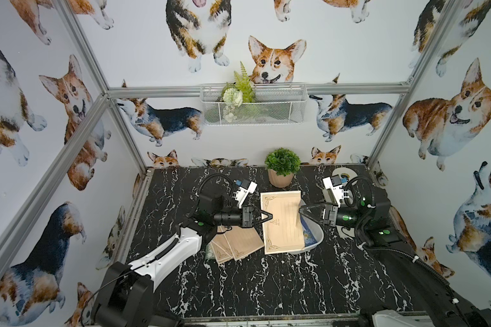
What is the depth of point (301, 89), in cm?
93.6
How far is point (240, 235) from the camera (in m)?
0.967
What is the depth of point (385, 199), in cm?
58.6
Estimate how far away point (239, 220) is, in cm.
69.2
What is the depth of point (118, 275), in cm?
44.1
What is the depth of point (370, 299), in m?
0.845
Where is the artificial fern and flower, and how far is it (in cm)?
(233, 96), 83.7 cm
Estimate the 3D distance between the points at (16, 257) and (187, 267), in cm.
49.1
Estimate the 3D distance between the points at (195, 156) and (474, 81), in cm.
108.6
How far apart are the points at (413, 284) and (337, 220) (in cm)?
22.0
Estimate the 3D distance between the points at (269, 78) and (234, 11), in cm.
24.8
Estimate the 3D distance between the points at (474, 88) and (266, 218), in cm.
73.2
